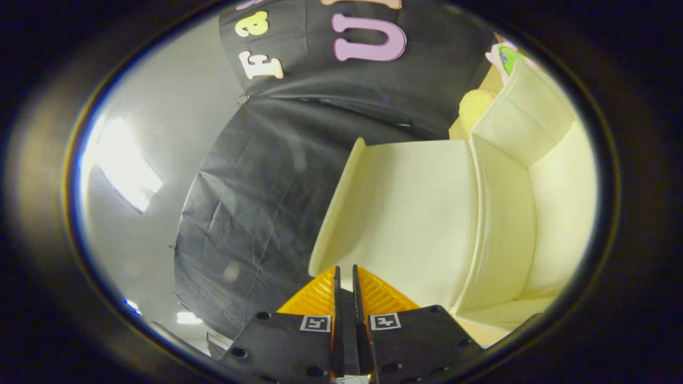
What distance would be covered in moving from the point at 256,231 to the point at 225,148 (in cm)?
60.3

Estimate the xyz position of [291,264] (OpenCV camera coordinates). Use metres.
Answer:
(-0.228, 0.318, 0.663)

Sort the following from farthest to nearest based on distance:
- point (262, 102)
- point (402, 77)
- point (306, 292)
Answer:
point (262, 102), point (402, 77), point (306, 292)

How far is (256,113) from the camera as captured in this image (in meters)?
0.845

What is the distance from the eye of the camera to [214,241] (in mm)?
703

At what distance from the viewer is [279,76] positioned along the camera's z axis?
0.701 meters

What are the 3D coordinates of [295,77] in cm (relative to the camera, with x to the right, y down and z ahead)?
(-26.9, -75.5, 70.0)

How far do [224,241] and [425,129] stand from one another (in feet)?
3.885

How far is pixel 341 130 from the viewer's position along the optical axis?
0.771 metres

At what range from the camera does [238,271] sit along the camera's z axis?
26.08 inches

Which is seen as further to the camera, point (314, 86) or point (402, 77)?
point (314, 86)

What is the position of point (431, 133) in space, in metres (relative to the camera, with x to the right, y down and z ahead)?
(0.431, -0.375, 0.745)

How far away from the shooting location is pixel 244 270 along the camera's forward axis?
26.09 inches

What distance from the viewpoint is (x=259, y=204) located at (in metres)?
0.726

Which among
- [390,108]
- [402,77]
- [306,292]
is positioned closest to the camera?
[306,292]

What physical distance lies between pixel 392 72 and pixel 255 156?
31.21 inches

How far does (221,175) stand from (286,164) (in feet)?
1.342

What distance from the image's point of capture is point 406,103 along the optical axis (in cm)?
65.8

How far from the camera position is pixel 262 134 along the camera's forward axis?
0.806 meters

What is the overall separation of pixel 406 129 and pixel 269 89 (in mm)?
877

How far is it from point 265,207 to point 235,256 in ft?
1.079

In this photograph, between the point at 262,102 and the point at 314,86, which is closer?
the point at 314,86

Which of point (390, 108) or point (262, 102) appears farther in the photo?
point (262, 102)
